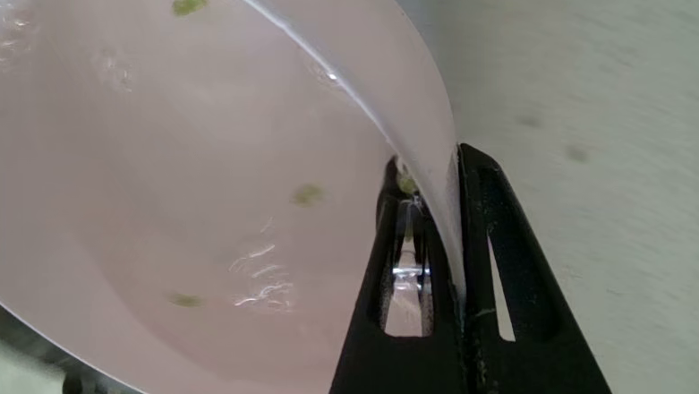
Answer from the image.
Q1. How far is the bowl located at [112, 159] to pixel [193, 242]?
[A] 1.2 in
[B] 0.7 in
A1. A

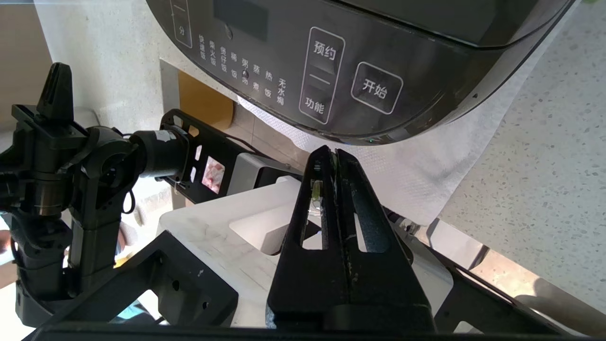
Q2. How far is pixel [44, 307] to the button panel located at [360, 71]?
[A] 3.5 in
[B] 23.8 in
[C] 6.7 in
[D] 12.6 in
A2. B

